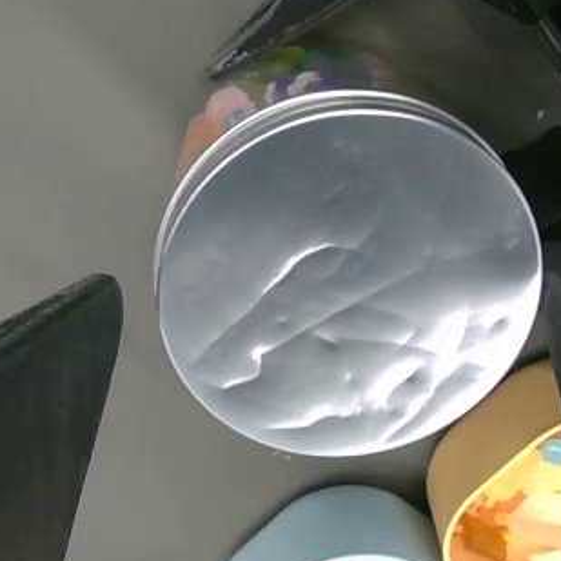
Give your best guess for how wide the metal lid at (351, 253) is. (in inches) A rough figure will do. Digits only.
3

